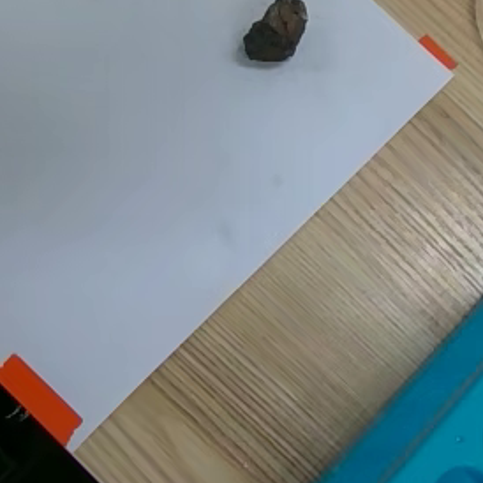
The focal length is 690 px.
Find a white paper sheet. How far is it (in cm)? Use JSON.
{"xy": [0, 66], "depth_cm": 26.3}
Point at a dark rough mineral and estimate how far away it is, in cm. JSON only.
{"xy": [272, 39], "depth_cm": 26.8}
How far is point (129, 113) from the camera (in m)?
0.267
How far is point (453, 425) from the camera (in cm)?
20.6
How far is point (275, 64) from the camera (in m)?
0.282
